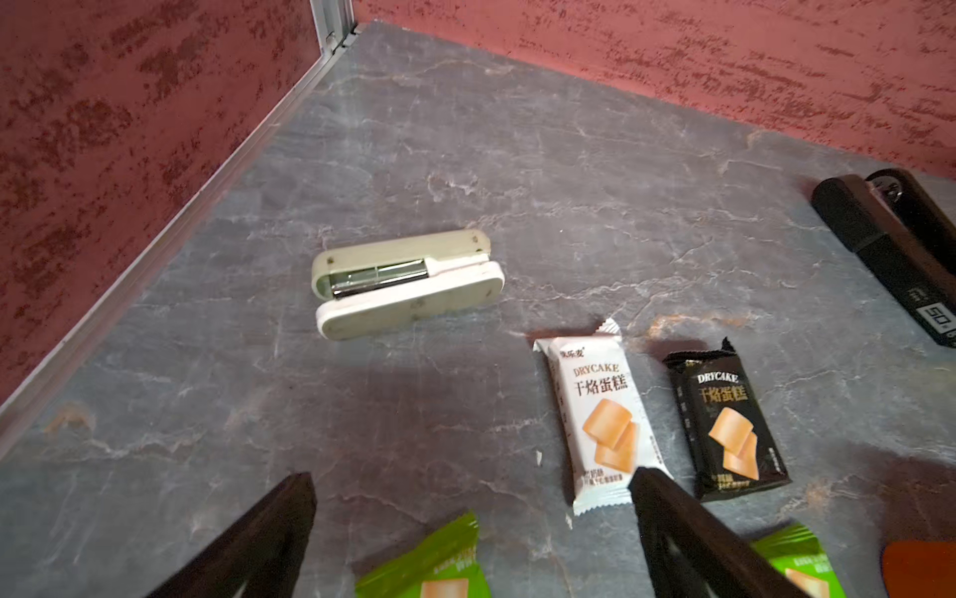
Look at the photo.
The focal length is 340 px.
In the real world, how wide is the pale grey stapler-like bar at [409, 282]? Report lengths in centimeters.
The pale grey stapler-like bar at [409, 282]: about 4.4 cm.
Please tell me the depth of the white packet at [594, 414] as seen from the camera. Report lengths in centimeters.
That's 17.2 cm.
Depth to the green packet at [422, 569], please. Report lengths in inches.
I'd say 5.4 in.
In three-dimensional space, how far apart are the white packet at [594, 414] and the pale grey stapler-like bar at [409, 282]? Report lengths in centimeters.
Around 11.6 cm, point to point.
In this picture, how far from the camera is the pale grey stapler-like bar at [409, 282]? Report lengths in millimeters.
Roughly 179 mm.
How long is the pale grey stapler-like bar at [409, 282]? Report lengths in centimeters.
10.0 cm, roughly.
